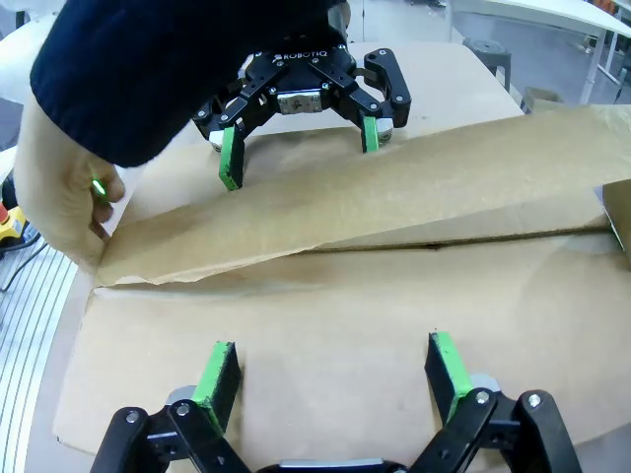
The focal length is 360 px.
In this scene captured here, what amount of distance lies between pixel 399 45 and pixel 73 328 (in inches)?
28.68

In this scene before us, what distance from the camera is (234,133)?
330 mm

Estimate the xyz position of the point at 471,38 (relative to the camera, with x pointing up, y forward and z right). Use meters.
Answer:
(1.331, 1.917, 0.982)

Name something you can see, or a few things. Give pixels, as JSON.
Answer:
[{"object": "tape strip", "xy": [394, 196]}]

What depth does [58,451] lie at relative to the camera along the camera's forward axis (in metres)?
0.218

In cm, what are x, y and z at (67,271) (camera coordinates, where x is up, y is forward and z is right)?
(-5.0, 53.7, -46.0)

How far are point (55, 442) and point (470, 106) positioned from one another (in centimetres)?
64.7

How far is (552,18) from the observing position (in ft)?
3.353

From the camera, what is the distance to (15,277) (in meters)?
0.538

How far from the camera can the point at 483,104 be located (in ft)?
1.550

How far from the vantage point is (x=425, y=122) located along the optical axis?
1.466 feet

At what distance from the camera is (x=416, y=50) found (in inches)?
24.48

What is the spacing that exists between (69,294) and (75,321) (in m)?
0.041

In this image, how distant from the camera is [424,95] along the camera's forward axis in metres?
0.497
